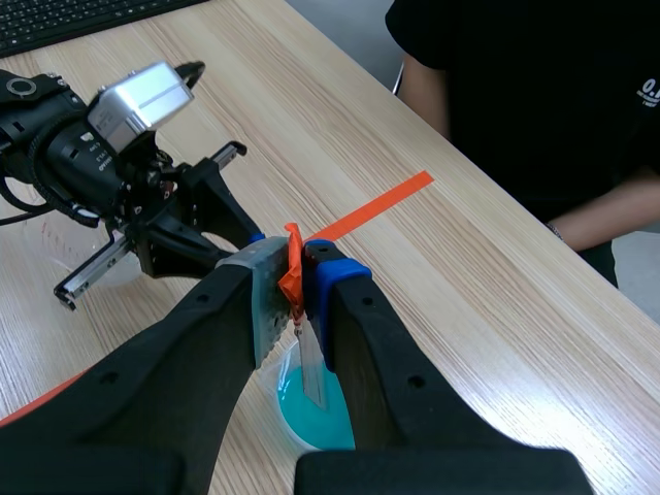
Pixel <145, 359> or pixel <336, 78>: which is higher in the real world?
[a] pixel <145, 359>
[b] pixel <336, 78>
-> [a] pixel <145, 359>
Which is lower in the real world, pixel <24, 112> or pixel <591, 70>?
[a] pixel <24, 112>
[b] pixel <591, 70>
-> [b] pixel <591, 70>
